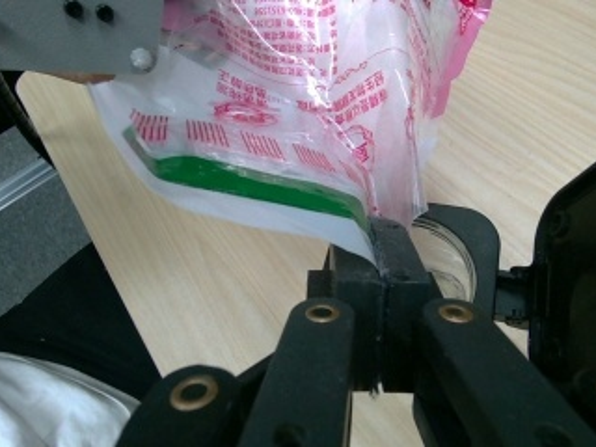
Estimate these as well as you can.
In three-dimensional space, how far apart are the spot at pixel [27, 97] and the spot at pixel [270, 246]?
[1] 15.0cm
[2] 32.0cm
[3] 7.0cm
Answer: [2]
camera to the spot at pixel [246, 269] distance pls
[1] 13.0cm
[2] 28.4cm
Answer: [2]
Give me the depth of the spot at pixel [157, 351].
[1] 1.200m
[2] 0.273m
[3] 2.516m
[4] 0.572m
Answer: [2]
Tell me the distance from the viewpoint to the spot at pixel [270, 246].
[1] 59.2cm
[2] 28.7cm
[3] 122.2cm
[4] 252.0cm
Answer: [2]
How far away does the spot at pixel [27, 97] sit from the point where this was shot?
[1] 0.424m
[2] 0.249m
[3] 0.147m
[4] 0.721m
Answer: [1]
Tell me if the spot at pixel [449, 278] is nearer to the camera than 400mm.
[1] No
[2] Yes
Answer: [2]
